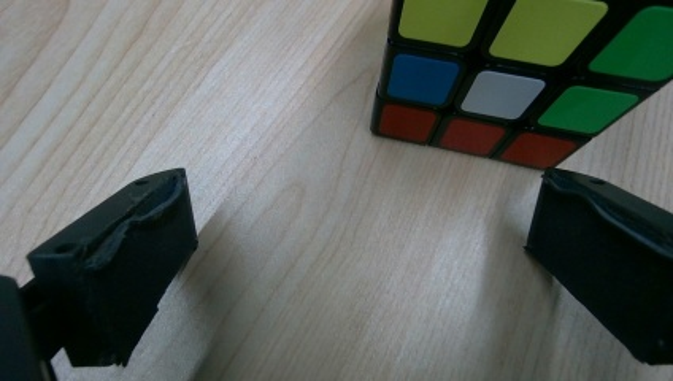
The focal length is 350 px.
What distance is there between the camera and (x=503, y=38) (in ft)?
0.21

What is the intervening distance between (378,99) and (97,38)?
4.38 inches

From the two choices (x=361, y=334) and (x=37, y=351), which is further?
(x=361, y=334)

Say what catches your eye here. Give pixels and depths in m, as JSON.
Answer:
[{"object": "cube", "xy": [510, 72], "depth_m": 0.069}]

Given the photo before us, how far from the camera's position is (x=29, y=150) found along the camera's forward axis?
0.11 metres

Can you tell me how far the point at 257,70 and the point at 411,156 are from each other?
6.1cm

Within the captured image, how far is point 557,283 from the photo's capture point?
92 millimetres

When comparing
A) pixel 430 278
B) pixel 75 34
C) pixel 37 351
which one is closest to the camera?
pixel 37 351

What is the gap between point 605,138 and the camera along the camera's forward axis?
110 mm

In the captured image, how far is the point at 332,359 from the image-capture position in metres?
0.09

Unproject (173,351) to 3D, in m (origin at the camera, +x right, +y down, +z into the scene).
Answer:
(-0.041, 0.040, 0.085)

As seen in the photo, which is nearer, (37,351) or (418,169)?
(37,351)

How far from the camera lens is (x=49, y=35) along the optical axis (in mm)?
126

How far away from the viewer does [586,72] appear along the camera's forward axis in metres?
0.07

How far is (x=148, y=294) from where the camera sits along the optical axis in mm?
67

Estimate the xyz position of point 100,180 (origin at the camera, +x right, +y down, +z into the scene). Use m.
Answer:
(-0.071, -0.003, 0.102)

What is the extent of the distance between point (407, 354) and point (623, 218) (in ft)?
0.18

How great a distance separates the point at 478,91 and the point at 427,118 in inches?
0.57
